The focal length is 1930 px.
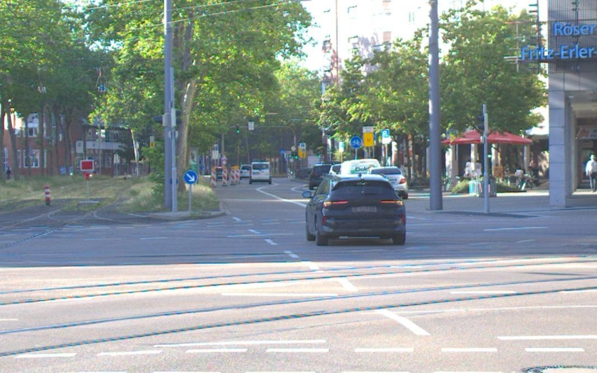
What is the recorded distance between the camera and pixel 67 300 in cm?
2301

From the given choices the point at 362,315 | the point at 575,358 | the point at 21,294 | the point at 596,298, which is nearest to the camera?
the point at 575,358

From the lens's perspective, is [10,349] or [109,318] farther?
[109,318]

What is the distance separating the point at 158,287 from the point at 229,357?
31.7 feet

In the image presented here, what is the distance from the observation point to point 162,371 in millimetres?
14552

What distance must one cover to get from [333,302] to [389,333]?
13.0ft

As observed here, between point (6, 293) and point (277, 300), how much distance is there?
3.79 meters

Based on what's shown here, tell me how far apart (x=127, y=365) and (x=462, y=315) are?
5.37 meters

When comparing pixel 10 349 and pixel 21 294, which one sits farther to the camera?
pixel 21 294

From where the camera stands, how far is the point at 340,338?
17152 millimetres

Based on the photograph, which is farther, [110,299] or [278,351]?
[110,299]

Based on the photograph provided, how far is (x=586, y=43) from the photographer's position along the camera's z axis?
62.9 m

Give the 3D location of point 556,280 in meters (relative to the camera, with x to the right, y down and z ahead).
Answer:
(3.43, 1.24, 25.52)

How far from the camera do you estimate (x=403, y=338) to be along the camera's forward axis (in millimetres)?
17059

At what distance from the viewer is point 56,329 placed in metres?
19.0

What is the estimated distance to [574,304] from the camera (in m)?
21.0

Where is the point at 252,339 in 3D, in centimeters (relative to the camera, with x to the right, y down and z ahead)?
(-41, 136, 1733)

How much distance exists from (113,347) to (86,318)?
3254 millimetres

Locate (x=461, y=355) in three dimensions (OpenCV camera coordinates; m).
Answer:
(1.32, 1.37, 15.69)

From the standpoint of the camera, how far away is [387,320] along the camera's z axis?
750 inches

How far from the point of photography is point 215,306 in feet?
70.8

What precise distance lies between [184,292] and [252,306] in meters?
1.91

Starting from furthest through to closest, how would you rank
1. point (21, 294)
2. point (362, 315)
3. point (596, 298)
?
point (21, 294) > point (596, 298) > point (362, 315)
